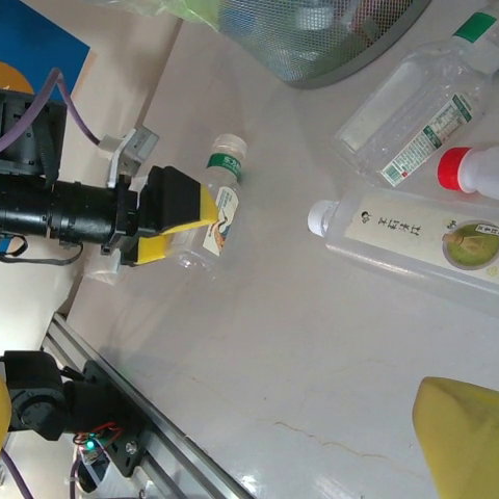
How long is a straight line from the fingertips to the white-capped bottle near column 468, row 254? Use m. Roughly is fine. Around 0.20 m to the white-capped bottle near column 468, row 254.
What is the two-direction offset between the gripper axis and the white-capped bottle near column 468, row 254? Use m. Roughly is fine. It's 0.14 m right and 0.03 m down.
